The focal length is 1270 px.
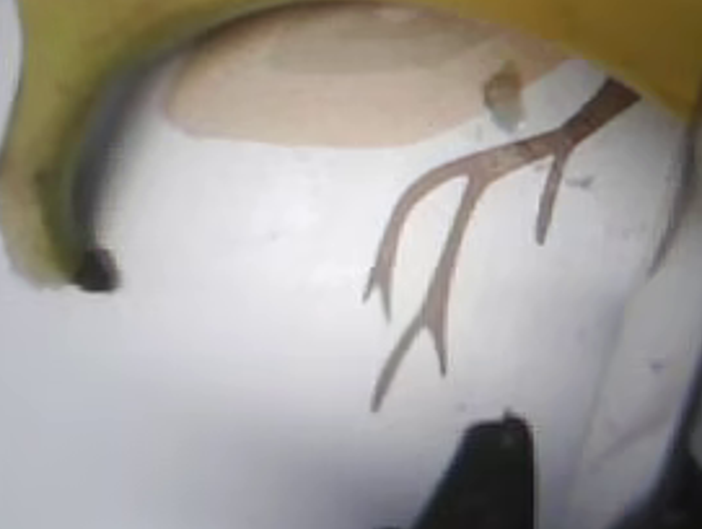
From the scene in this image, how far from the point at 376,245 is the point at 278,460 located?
0.034 metres

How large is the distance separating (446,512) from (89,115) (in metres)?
0.097

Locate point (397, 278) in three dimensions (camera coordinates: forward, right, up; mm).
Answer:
(185, 7, -2)

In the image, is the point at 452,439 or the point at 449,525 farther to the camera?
the point at 452,439

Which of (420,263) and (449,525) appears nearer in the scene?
(449,525)

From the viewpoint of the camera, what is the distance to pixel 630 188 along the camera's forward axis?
0.176 metres

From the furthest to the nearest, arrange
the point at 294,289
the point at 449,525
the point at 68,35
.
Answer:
the point at 294,289 → the point at 68,35 → the point at 449,525

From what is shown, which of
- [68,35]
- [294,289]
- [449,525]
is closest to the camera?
[449,525]

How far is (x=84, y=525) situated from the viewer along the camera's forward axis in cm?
19.8

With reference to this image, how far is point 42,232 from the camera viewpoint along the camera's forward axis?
0.186 m

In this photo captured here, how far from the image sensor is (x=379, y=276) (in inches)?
7.29

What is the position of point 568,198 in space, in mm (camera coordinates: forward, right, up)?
(178, 31, 9)

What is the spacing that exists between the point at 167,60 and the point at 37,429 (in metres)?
0.057

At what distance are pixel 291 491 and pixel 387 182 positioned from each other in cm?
4.7

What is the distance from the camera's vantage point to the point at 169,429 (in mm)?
194

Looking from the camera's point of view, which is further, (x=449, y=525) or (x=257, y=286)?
(x=257, y=286)

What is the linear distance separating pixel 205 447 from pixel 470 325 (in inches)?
1.68

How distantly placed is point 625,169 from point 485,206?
2.1 centimetres

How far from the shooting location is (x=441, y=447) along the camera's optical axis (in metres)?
0.185

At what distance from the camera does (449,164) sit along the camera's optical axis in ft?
0.596

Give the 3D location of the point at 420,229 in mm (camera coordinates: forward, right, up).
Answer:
(183, 10, 5)

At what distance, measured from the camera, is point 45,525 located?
0.199 m

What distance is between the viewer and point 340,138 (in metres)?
0.185
